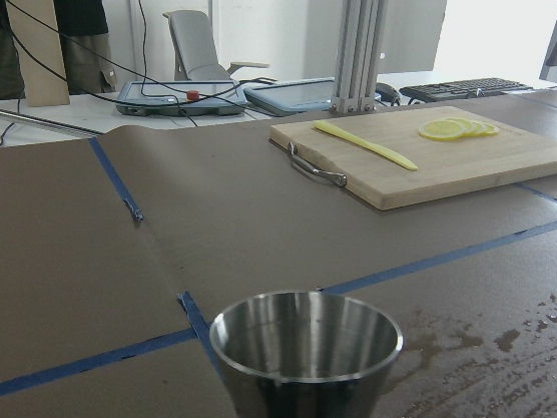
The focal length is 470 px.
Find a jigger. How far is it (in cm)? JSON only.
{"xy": [290, 386], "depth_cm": 14.9}
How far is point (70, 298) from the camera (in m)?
0.31
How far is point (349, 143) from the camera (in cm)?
56.0
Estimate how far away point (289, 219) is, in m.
0.43
